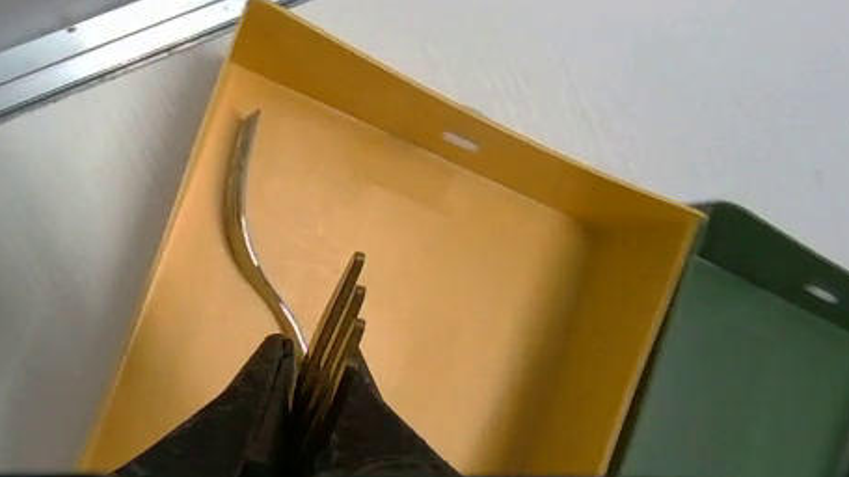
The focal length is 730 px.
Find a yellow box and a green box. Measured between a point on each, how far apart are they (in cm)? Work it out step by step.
Yellow box: pixel (522, 274), depth ≈ 32.1 cm
Green box: pixel (794, 392), depth ≈ 36.4 cm
Offset across the image ≈ 16.0 cm
Depth offset = 36.4 − 32.1 = 4.3 cm
Straight-line distance = √(offset across the image² + depth offset²) = √(16.0² + 4.3²) = 16.6 cm
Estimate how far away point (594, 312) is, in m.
0.310
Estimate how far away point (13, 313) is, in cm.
26.8
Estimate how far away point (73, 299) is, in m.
0.273
